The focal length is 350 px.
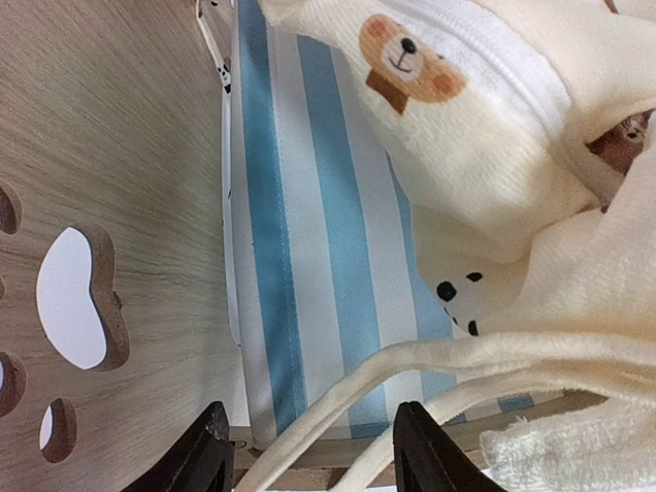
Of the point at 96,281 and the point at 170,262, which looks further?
the point at 170,262

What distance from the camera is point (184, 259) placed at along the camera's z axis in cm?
16.8

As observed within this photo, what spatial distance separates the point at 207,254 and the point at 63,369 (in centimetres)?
12.5

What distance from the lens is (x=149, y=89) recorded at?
0.139 metres

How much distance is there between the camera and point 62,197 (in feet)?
0.281

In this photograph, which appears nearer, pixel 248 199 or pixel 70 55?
pixel 70 55

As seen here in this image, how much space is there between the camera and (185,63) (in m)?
0.177

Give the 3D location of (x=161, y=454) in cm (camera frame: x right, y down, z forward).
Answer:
(-6.8, 8.6, 11.6)

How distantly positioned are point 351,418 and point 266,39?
23.0 centimetres

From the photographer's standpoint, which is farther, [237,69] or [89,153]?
[237,69]

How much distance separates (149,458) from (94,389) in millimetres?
42

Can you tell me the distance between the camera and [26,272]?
69mm

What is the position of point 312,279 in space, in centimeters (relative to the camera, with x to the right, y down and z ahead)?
(-0.8, 1.6, 17.4)

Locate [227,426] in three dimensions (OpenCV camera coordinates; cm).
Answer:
(-3.0, 5.5, 9.4)

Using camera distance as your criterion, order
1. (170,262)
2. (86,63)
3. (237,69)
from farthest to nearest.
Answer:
(237,69) > (170,262) > (86,63)

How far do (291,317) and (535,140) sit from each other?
5.32 inches

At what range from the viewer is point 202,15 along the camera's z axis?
19.2 cm

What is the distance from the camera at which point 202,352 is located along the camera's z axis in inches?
6.84

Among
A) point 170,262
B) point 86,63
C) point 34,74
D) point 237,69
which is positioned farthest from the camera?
point 237,69

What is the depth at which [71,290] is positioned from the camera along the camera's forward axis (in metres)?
0.089

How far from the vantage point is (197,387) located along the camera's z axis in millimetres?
160

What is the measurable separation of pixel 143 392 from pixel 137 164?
94 mm

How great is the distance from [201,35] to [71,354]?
208mm
